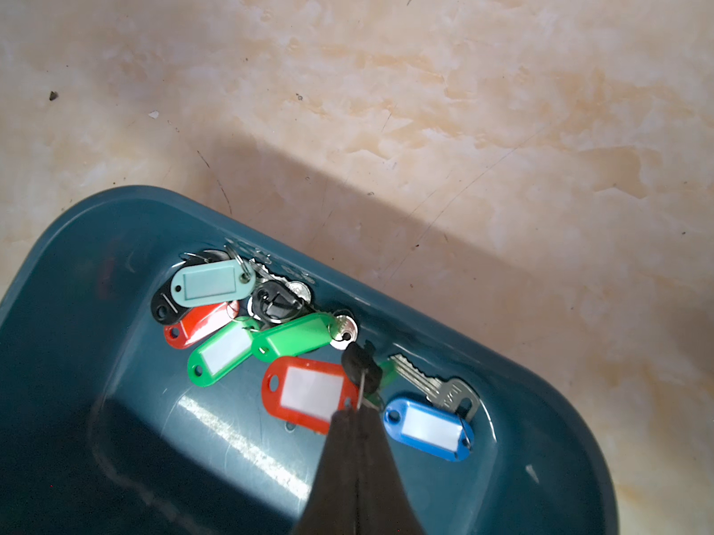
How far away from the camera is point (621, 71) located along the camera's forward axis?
0.188 meters

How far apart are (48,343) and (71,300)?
0.020 meters

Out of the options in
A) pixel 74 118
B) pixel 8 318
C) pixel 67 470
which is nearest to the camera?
pixel 8 318

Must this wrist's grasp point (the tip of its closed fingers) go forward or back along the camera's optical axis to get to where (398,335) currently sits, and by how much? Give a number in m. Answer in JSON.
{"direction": "forward", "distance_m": 0.078}

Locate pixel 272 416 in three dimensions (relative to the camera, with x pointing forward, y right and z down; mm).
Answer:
(163, -46, 75)

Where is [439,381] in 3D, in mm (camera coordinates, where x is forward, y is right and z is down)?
(169, 46, 59)

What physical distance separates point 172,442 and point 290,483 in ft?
0.244

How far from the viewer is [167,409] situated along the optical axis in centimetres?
17.9

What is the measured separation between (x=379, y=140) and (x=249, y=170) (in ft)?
0.280

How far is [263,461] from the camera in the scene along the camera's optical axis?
0.567 ft

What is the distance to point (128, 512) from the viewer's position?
0.543ft

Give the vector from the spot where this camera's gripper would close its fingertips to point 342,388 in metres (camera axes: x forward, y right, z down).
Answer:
(0.063, -0.007, 0.010)

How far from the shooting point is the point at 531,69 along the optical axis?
0.626ft

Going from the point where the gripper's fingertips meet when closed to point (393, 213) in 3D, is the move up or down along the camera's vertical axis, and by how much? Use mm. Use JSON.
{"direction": "up", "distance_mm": 81}

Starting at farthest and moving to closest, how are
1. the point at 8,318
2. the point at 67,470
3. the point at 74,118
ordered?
the point at 74,118, the point at 67,470, the point at 8,318

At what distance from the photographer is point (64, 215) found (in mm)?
123

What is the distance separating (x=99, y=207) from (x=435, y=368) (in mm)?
178

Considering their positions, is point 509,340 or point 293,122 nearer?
point 509,340

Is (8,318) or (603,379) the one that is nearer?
(8,318)

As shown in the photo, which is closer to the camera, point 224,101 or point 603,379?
point 603,379

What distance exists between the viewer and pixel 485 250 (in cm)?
17.9

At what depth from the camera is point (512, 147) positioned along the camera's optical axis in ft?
0.609

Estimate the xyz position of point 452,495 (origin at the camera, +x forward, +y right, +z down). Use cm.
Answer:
(16.6, 5.2, 11.6)

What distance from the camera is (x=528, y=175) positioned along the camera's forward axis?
0.183 m

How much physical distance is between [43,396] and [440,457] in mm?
206

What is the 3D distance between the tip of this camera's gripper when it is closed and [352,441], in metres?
0.016

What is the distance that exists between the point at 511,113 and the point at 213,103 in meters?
0.194
